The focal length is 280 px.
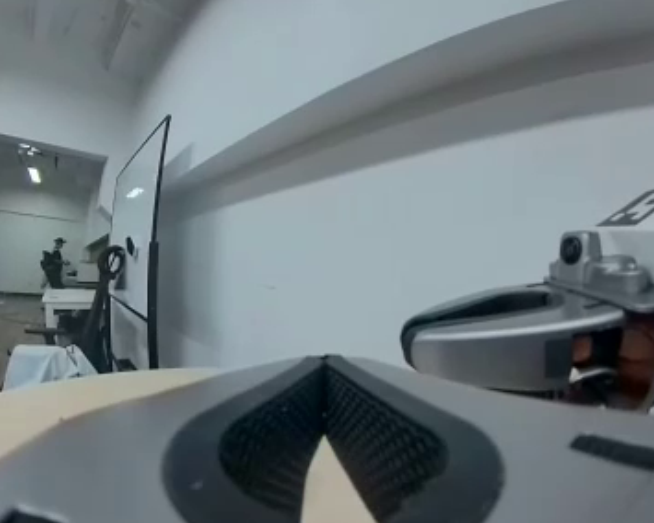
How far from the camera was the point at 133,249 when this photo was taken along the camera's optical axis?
1.149m

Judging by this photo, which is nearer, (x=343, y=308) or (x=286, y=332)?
(x=343, y=308)

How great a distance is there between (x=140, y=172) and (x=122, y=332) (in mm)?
2302

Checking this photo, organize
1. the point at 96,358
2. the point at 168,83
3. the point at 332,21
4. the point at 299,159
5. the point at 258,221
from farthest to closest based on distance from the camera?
the point at 168,83
the point at 96,358
the point at 258,221
the point at 299,159
the point at 332,21

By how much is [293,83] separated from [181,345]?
4.889 feet

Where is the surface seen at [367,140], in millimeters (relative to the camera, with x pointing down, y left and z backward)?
(-330, -113, -711)

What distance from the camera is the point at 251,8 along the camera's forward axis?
90.4 cm

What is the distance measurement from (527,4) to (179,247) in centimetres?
178.2

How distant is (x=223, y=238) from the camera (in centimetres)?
118.7

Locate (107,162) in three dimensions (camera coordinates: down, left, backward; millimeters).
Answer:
(-951, 2253, -2275)

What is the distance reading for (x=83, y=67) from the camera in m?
1.879

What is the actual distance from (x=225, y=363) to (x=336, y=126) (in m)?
1.052

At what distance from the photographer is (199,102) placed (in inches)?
44.29

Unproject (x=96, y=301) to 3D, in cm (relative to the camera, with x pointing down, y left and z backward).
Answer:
(24.3, 121.1, -122.6)

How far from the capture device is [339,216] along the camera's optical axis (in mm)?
772

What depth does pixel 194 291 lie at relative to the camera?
1376 mm

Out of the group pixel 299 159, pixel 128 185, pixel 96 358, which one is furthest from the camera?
pixel 128 185

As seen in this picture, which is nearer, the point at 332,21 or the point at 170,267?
the point at 332,21

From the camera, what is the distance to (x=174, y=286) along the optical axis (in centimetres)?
157.0

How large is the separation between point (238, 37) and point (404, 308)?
1.258m

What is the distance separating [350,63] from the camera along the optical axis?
0.551 m

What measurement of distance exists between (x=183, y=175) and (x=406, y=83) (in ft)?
3.549

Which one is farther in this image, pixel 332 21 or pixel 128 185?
pixel 128 185
